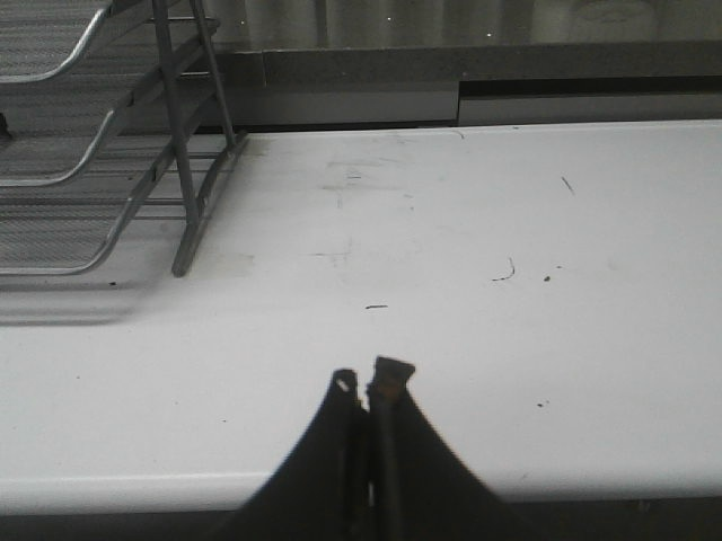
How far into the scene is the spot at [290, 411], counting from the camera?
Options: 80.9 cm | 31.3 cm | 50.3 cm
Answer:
31.3 cm
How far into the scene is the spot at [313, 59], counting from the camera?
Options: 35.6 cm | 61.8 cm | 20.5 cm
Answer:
61.8 cm
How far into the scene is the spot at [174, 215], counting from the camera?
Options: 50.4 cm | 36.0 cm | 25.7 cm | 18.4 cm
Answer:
50.4 cm
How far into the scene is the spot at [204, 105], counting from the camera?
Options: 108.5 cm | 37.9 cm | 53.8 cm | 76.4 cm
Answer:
53.8 cm
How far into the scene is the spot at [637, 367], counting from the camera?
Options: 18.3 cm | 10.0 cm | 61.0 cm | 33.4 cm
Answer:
33.4 cm
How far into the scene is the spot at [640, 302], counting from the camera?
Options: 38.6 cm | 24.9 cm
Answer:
38.6 cm
